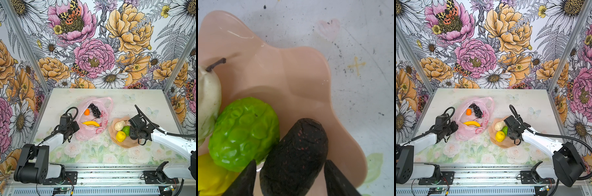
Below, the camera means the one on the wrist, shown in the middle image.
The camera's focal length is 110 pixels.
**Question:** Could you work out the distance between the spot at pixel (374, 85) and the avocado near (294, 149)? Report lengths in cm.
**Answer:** 15.1 centimeters

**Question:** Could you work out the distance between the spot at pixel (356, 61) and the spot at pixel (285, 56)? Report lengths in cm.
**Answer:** 11.6 centimeters

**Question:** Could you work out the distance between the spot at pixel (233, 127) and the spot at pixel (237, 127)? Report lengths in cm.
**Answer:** 0.3 centimeters

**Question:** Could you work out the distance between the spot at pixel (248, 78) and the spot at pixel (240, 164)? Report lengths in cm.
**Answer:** 9.0 centimeters

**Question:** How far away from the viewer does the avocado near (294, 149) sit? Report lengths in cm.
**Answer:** 9.2 centimeters

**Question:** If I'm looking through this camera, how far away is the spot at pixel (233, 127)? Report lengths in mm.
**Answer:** 90 millimeters

